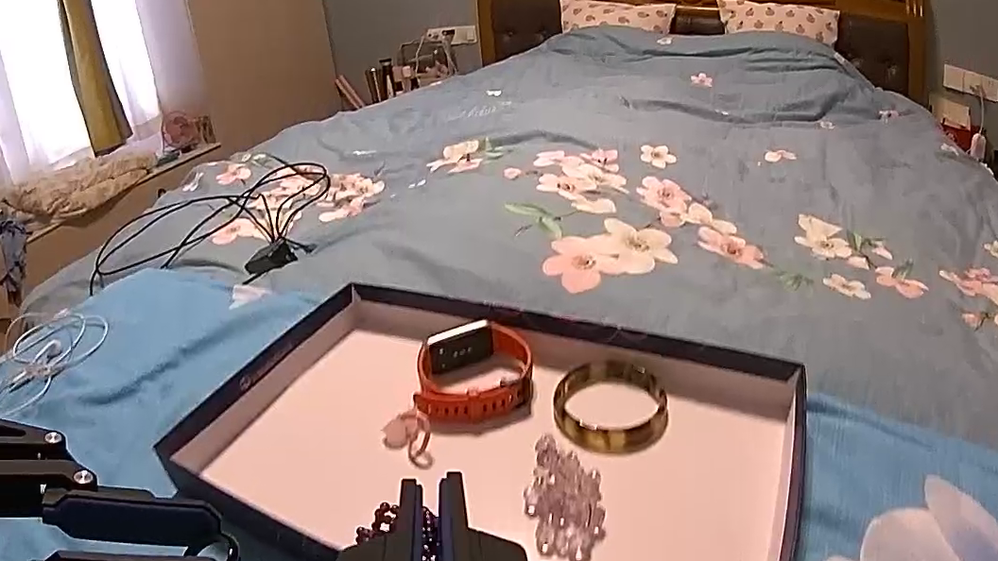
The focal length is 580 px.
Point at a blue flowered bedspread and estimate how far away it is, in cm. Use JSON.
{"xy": [565, 170], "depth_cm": 73.8}
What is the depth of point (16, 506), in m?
0.155
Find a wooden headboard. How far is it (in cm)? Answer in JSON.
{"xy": [865, 12], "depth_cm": 127.4}
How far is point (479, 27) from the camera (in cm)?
218.8
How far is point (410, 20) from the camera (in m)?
2.428
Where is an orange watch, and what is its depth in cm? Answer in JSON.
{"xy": [466, 345], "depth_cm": 34.4}
